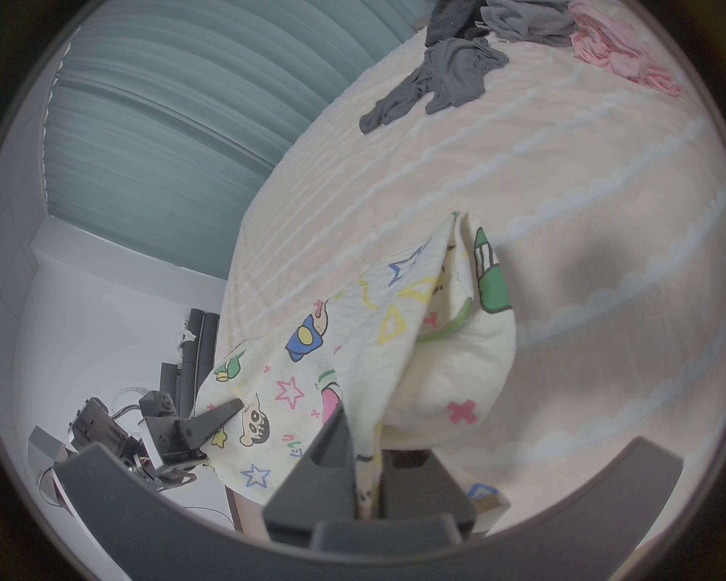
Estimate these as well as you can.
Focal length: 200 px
Query: Report the depth value at the surface at (422, 237). A rough figure will do.
Result: Approximately 186 mm.
Query: For this image, determine the depth of the surface at (394, 125). A rough figure will do.
Result: Approximately 285 mm.
Query: Find the distance between the surface at (517, 224) and the camera. A rough figure will do.
Result: Approximately 125 mm.
Query: Which is the more faraway one, the surface at (334, 115) or the surface at (241, 173)?
Result: The surface at (241, 173).
Query: How far from the camera would you say the surface at (451, 192) is? A rough figure will do.
Result: Approximately 175 mm.
Query: What's the distance from my viewpoint to the surface at (223, 133)? A rough figure will do.
Result: Approximately 905 mm.
